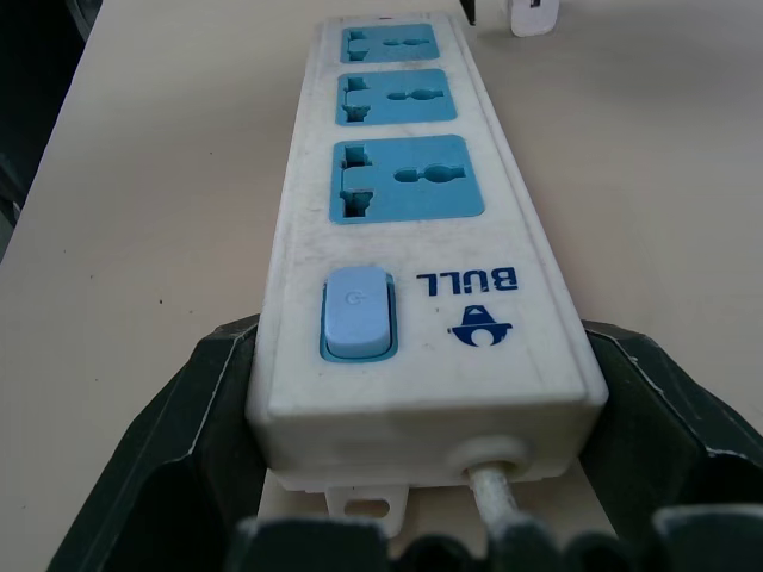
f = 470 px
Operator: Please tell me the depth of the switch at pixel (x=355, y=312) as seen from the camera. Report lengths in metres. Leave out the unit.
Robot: 0.075
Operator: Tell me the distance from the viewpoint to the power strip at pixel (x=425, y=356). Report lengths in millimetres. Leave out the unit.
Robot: 73
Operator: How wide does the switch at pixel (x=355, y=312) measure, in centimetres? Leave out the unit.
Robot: 1.0
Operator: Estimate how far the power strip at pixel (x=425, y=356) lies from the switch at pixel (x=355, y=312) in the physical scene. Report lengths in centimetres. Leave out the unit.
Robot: 1.3
